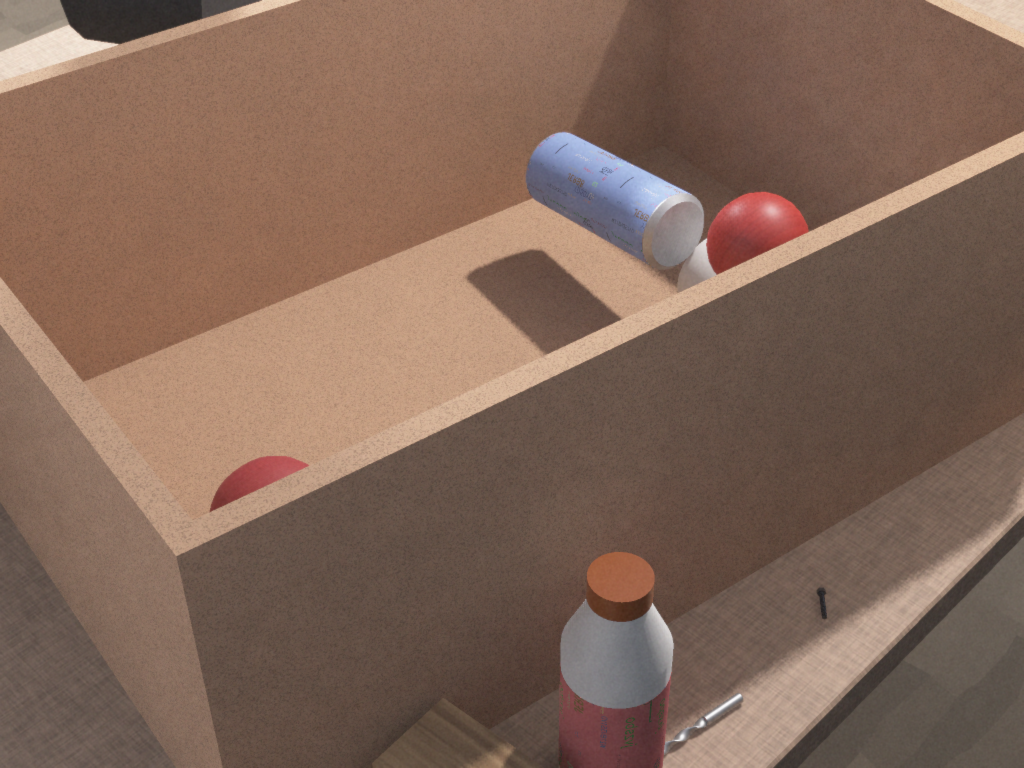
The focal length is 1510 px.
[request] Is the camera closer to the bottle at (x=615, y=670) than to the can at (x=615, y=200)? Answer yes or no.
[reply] yes
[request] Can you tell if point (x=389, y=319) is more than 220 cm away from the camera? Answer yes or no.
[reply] no
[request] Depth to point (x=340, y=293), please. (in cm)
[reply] 107.4 cm
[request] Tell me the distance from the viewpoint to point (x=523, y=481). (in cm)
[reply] 69.2 cm
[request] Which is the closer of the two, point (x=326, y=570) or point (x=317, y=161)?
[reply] point (x=326, y=570)
